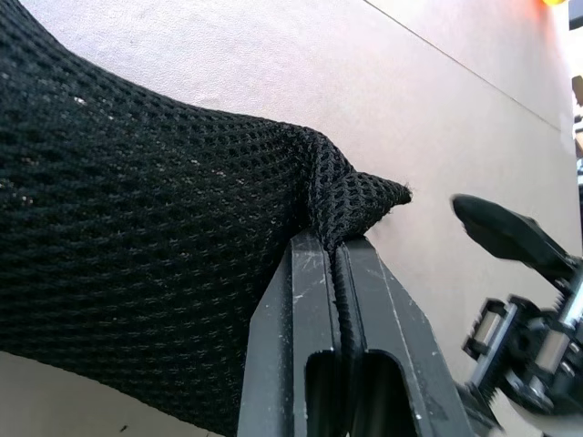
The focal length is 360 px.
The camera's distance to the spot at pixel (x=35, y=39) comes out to 7.3 centimetres.
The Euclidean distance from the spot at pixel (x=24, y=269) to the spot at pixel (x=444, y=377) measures 7.7 centimetres.
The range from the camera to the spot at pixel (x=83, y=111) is 7.2 centimetres.
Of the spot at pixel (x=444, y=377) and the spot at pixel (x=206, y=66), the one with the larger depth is the spot at pixel (x=206, y=66).
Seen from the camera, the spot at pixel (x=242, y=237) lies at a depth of 8.1 centimetres.
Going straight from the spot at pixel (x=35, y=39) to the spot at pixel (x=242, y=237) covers 5.9 centimetres.
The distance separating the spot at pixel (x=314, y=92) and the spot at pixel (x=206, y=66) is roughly 6.8 centimetres.
